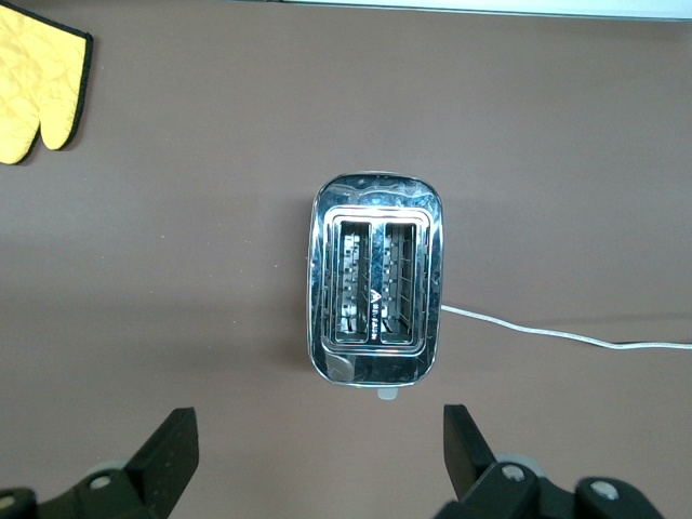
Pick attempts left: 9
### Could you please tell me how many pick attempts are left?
There are 9 pick attempts left.

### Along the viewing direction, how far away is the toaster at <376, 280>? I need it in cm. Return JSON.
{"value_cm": 48.6}

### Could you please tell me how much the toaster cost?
Sorry, the photo can't show that.

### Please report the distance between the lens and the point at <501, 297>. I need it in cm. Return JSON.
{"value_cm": 66.9}

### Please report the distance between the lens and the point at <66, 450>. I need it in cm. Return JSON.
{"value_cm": 66.4}

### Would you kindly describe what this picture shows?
A shiny two-slot toaster with a white cord sits on a grey-brown surface, with part of a yellow, dark-edged mitt at the upper left and black gripper fingers at the bottom.

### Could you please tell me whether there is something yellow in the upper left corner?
Yes, there is.

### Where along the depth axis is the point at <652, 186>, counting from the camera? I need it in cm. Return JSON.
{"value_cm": 66.7}

